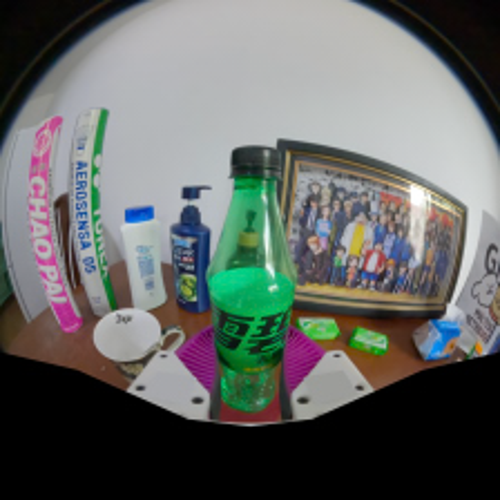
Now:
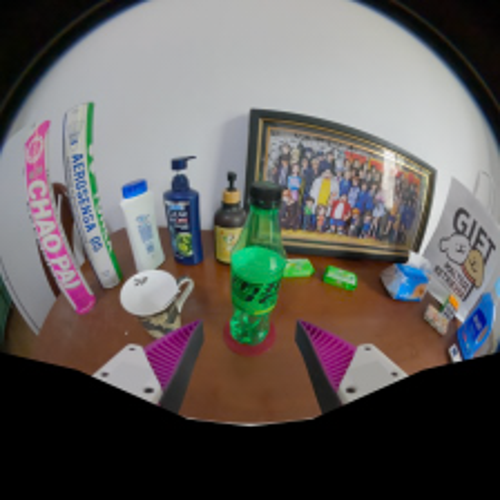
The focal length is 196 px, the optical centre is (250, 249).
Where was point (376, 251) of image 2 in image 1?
[408, 307]
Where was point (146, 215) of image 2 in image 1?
[148, 246]
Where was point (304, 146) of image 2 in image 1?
[336, 185]
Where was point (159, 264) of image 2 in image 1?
[159, 305]
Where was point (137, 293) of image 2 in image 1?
[115, 332]
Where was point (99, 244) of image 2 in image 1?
[92, 266]
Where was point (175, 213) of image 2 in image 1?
[180, 249]
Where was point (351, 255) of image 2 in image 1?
[382, 314]
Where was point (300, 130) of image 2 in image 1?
[331, 166]
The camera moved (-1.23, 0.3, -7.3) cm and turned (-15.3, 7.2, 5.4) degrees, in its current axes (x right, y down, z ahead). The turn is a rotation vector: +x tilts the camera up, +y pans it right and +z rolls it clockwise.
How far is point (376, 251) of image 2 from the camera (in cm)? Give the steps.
Match in image 1: (408, 307)
Lens distortion: too large to triangulate
Estimated depth ≈ 49.6 cm
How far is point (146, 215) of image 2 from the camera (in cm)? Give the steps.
Match in image 1: (148, 246)
Lens distortion: too large to triangulate
Estimated depth ≈ 35.8 cm
